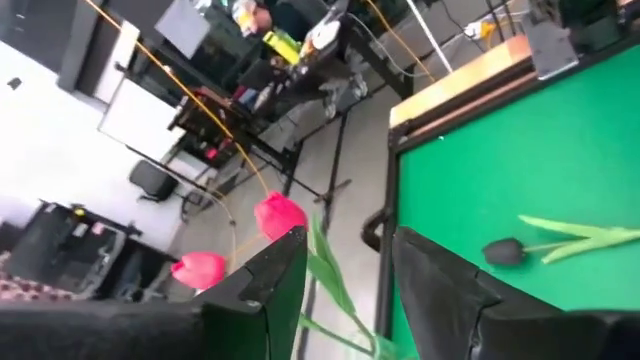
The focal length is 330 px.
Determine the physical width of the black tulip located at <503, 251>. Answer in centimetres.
About 3 cm, judging by the image.

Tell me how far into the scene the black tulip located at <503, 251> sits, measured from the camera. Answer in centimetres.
About 41 cm.

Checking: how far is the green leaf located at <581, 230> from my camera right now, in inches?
Approximately 14 in.

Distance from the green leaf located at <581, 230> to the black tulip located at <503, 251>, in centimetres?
roughly 9 cm

